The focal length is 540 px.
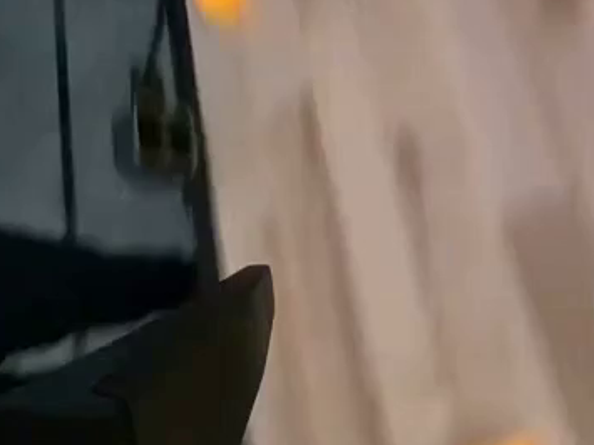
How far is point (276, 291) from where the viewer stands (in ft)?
1.10

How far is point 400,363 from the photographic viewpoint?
0.28 meters

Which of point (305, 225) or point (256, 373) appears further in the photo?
point (305, 225)

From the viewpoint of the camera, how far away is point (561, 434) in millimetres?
222

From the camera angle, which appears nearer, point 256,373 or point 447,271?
point 256,373

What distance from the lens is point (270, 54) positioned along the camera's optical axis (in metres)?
0.36

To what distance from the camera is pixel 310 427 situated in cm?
30.7

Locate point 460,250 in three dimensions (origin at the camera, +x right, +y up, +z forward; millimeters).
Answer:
(82, -14, 262)

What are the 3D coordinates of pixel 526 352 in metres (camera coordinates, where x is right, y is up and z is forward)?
(0.104, -0.059, 0.236)

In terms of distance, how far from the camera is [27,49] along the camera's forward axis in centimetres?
257.9

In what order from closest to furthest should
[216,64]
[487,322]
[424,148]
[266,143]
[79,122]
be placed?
1. [487,322]
2. [424,148]
3. [266,143]
4. [216,64]
5. [79,122]

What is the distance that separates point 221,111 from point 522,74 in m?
0.21

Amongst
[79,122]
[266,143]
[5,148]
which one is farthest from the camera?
[5,148]

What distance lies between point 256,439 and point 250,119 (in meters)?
0.20

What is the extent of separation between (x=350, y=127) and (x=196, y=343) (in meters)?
0.25

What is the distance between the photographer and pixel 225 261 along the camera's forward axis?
0.37 m

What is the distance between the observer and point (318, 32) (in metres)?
0.34

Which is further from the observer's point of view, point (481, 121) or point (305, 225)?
point (305, 225)

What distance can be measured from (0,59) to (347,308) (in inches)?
114.27

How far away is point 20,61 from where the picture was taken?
260.6 centimetres

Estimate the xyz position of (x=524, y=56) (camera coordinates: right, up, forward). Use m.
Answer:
(0.113, 0.083, 0.252)

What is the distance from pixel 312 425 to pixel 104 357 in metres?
0.25

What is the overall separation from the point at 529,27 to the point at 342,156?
0.12 metres
